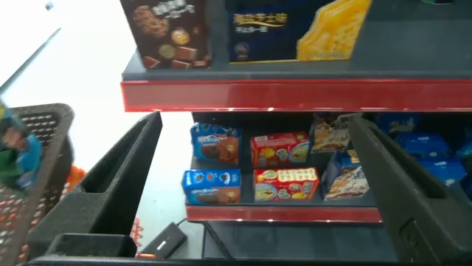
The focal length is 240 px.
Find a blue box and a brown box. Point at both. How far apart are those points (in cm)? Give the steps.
Blue box: at (212, 185), depth ~ 52.6 cm
Brown box: at (167, 23), depth ~ 24.6 cm
Offset in the image plane ~ 22.1 cm
Depth offset = 52.6 - 24.6 = 28.0 cm
Distance = sqrt(offset in the image plane**2 + depth offset**2) = sqrt(22.1**2 + 28.0**2) = 35.7 cm
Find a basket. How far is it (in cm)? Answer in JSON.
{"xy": [46, 118], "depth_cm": 34.1}
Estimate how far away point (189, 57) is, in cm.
27.4
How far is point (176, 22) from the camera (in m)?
0.245
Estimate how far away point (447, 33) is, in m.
0.360
